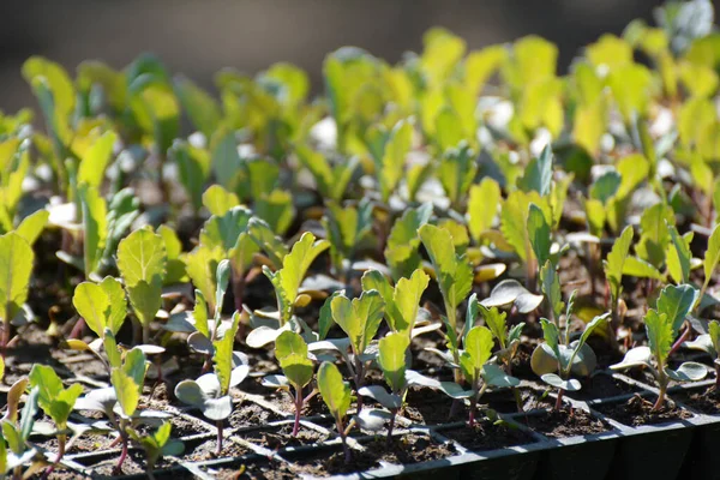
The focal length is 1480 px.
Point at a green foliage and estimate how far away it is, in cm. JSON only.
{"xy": [143, 273], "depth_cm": 57.7}
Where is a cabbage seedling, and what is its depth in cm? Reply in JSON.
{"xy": [217, 382], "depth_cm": 53.4}
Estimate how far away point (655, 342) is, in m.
0.552
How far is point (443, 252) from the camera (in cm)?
56.9
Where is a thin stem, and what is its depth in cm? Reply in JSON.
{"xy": [359, 379], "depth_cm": 55.5}
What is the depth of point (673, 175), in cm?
72.7
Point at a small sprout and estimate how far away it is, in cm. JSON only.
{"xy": [448, 280], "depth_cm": 57.2}
